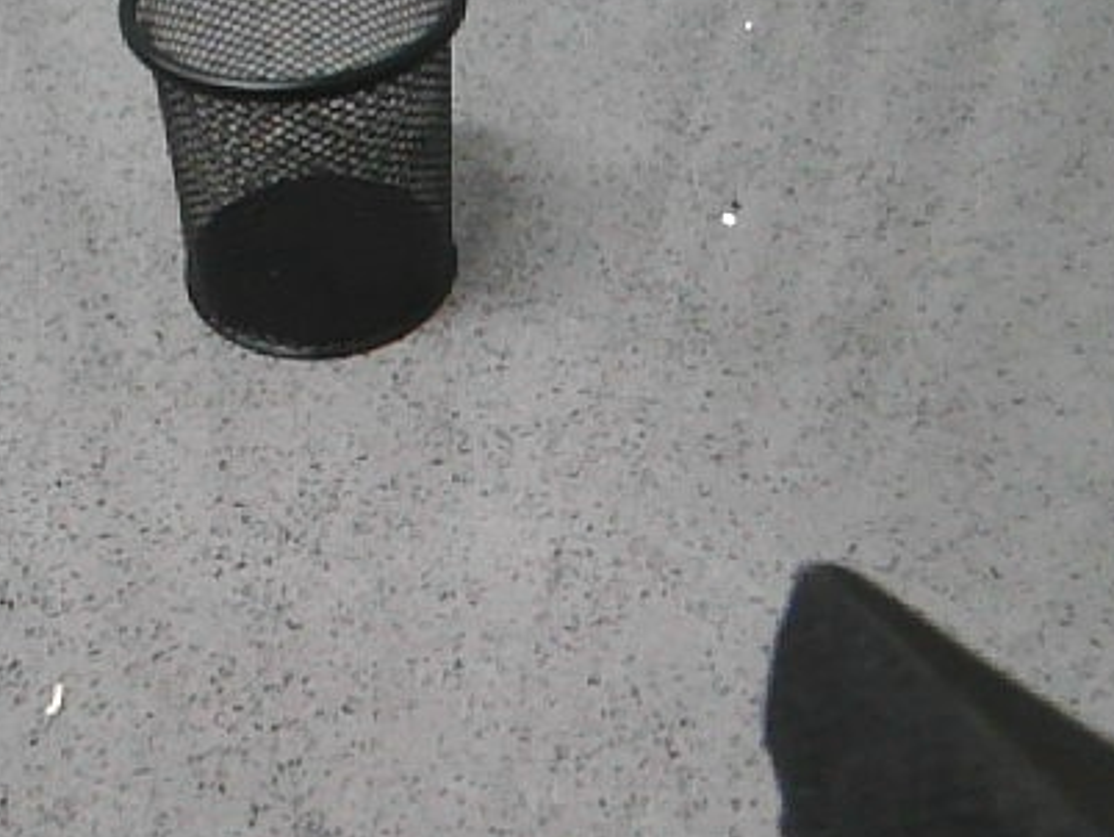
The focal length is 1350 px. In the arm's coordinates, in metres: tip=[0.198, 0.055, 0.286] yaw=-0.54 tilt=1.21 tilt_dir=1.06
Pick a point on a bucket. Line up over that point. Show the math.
Bucket: at (300, 131)
Spot straight below the gripper: below the image
Error right in the image ≈ -0.019 m
Error up in the image ≈ 0.209 m
Image right, in the arm's axes = (cos(yaw), sin(yaw)) = (cos(-0.54), sin(-0.54)) = (0.858, -0.514)
Image up, in the arm's axes = (-sin(yaw), cos(yaw)) = (0.514, 0.858)
Move = error right × image right + error up × image up = -0.019 × (0.858, -0.514) + 0.209 × (0.514, 0.858) = (0.091, 0.189) m
New position = tip + move = (0.198, 0.055) + (0.091, 0.189) = (0.289, 0.244) m
Length of the move = √(0.091² + 0.189²) = 0.210 m
Lined up to begin with (within 0.02 m)? 0.210 ≥ 0.02, so no
